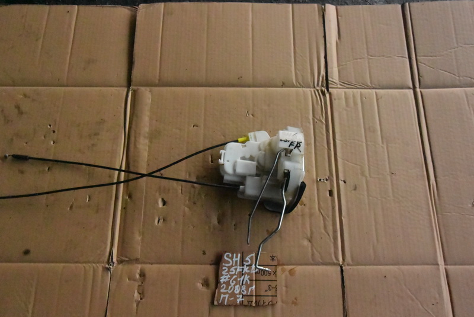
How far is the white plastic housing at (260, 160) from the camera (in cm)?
88.0
